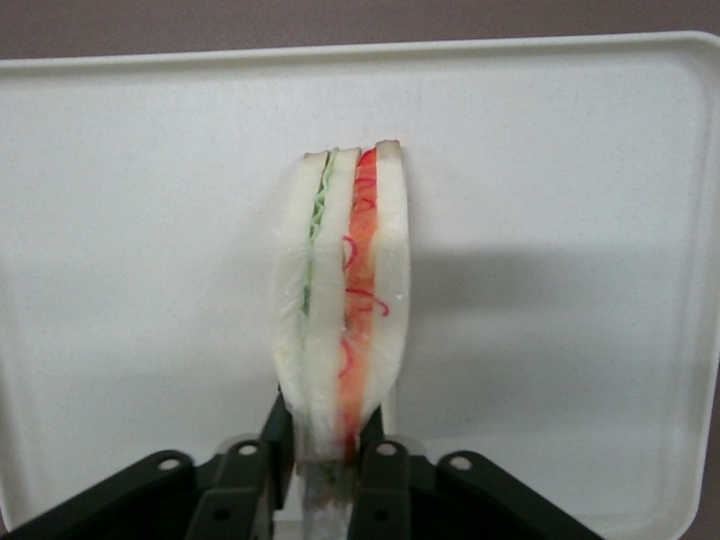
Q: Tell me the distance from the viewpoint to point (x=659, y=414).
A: 0.231 m
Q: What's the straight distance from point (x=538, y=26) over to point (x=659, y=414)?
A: 0.206 m
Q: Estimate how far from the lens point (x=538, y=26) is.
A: 0.195 m
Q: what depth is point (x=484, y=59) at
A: 0.198 m
